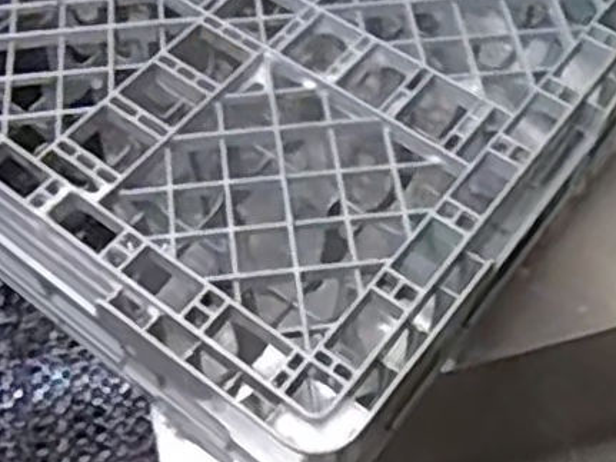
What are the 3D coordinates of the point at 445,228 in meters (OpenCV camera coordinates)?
(0.087, -0.002, 0.600)

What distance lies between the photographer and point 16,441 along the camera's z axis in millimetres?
1580

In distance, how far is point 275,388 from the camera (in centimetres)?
53.4

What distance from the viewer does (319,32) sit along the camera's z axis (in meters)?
0.693

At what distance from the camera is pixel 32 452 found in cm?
156.6

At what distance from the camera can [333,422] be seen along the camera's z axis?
52.8 centimetres

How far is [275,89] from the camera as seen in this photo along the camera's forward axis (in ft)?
2.159

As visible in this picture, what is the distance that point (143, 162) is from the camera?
62.8 centimetres

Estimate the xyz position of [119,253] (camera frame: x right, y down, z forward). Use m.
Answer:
(-0.118, 0.014, 0.582)

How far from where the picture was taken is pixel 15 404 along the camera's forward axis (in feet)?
5.264

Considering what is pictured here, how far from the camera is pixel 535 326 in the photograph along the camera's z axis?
2.426 feet

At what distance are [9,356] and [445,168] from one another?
3.974ft

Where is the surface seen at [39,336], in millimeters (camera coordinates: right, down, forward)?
(-474, 185, 1650)
